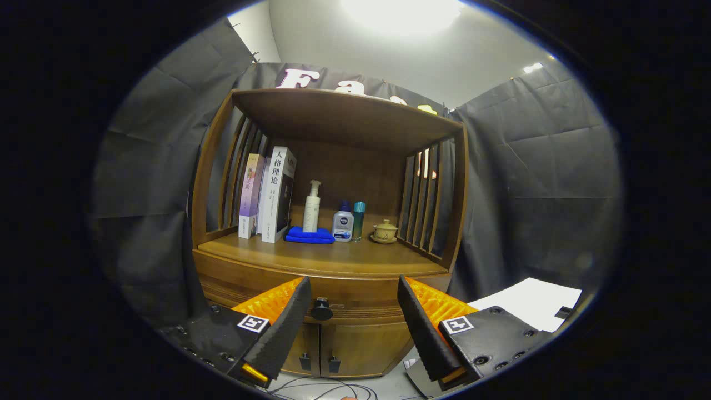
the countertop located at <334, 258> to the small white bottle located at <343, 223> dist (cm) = 17.9
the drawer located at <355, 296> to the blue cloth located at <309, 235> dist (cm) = 23.8
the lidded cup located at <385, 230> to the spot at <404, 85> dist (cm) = 137.4
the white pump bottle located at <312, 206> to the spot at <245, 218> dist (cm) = 20.3
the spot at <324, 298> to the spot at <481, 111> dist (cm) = 159.5
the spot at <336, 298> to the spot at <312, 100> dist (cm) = 46.4
